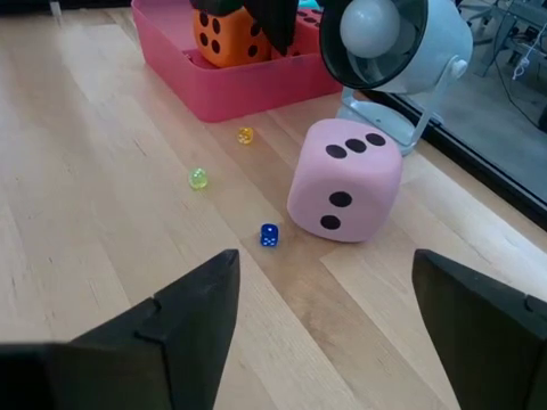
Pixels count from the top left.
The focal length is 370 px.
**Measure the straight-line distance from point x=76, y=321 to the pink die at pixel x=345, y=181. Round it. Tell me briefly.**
Somewhere around 20 cm.

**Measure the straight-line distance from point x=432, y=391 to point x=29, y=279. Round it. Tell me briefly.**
Somewhere around 28 cm.

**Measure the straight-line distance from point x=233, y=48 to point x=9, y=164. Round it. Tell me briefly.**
Somewhere around 28 cm.

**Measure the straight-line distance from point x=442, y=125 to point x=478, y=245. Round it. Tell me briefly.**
Somewhere around 17 cm.

